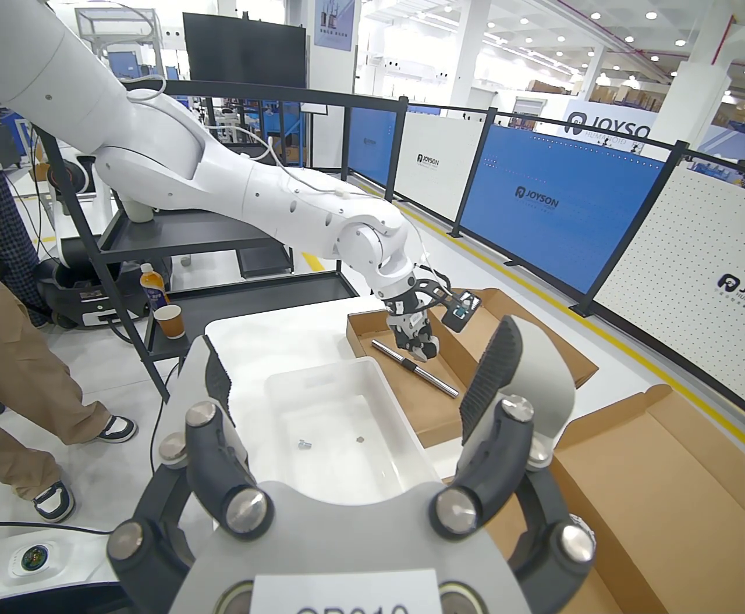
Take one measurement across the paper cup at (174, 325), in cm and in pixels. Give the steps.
Real size: about 9.8 cm
Endpoints: (163, 306), (181, 336)
Apparent size = sqrt((181 - 163)^2 + (336 - 306)^2) = 35 px
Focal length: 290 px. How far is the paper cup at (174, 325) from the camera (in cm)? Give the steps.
Depth = focal length * real size / apparent size = 290 * 9.8 / 35 = 81.2 cm
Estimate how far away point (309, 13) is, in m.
2.516
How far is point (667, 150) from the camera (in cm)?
130.8
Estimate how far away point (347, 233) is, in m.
0.406
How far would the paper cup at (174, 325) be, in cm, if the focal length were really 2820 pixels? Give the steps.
Depth = focal length * real size / apparent size = 2820 * 9.8 / 35 = 789.6 cm
